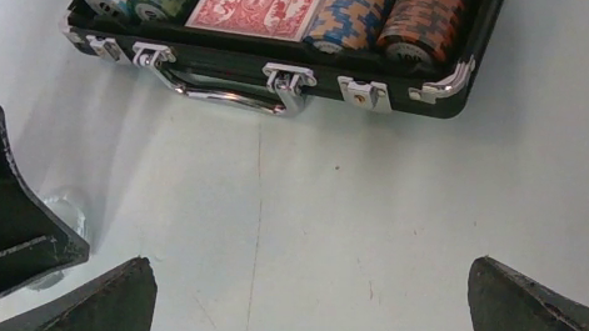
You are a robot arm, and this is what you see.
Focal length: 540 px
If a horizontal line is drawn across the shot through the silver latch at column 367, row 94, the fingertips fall below it.
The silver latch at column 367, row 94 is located 15.7 cm from the end effector's fingertips.
